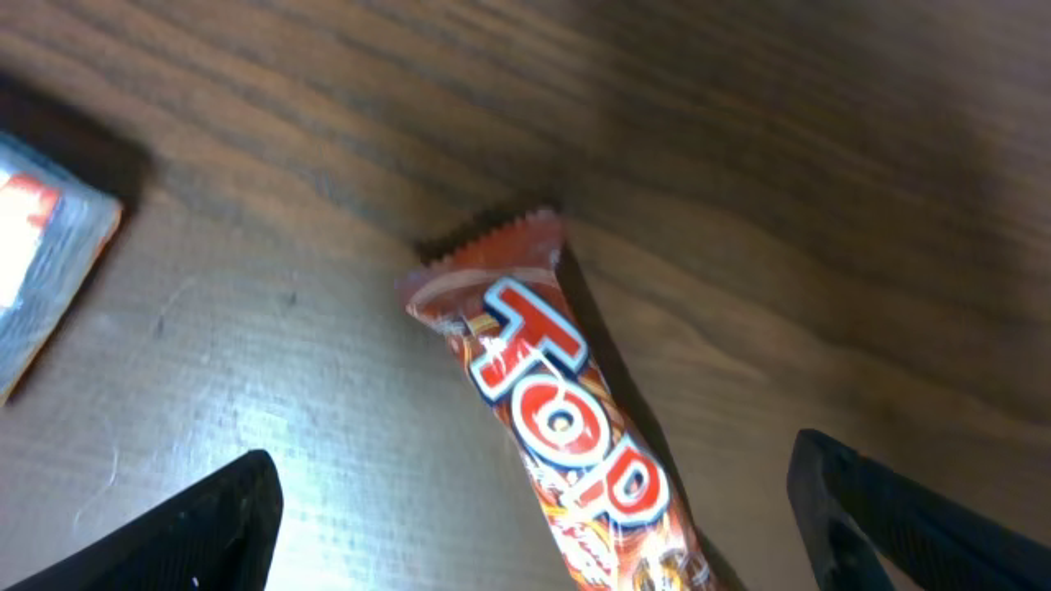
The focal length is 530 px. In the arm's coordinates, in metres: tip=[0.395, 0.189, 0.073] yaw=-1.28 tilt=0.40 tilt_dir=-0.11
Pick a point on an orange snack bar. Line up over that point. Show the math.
Orange snack bar: pixel (565, 435)
Spot straight below the gripper: (486, 402)
Offset right in the picture ≈ 0.023 m
Offset up in the picture ≈ -0.010 m
Picture right, in the arm's axes = (cos(yaw), sin(yaw)) = (cos(-1.28), sin(-1.28)) = (0.287, -0.958)
Picture up, in the arm's axes = (-sin(yaw), cos(yaw)) = (0.958, 0.287)
Move = offset right · picture right + offset up · picture up = 0.023 · (0.287, -0.958) + (-0.010) · (0.958, 0.287) = (-0.003, -0.025) m
Goal = tip + move = (0.395, 0.189) + (-0.003, -0.025) = (0.392, 0.164) m
Length of the move = √((-0.003)² + (-0.025)²) = 0.025 m
Already lined up (within 0.02 m)? 0.025 ≥ 0.02, so no
